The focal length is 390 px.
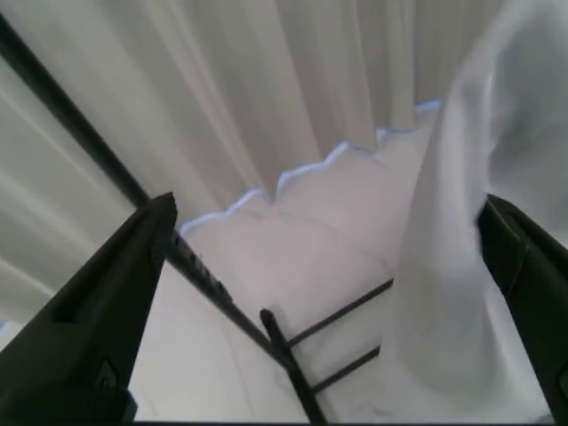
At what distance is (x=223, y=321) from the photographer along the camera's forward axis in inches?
47.18

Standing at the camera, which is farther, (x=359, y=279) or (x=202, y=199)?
(x=202, y=199)

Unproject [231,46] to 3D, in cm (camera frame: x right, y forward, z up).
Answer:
(-14.3, 105.2, 45.4)

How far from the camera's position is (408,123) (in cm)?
143.0

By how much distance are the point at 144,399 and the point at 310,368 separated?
1.609 ft

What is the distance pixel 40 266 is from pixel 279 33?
103.4cm

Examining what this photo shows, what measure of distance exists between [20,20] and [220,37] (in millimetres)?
446

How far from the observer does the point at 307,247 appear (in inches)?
50.25

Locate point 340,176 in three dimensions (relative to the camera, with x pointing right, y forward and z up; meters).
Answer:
(0.208, 1.415, 0.132)

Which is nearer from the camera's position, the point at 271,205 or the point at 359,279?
the point at 359,279

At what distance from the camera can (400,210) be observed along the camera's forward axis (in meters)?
1.270

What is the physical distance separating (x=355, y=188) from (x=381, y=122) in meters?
0.279

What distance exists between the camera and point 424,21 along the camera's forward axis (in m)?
1.201

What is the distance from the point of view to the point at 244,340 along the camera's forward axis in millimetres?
1143

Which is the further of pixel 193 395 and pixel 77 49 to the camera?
pixel 193 395

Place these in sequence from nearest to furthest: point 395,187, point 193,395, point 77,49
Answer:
point 77,49
point 193,395
point 395,187

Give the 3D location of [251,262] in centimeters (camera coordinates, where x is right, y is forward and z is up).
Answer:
(-10.7, 129.4, -16.5)

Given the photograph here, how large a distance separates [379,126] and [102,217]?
101.7cm

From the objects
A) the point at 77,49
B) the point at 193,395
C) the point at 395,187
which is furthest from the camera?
the point at 395,187

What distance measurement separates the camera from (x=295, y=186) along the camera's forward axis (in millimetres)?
1439

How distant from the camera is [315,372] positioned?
3.400ft

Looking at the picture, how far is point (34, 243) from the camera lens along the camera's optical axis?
1.210 meters

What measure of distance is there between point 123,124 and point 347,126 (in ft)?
2.454
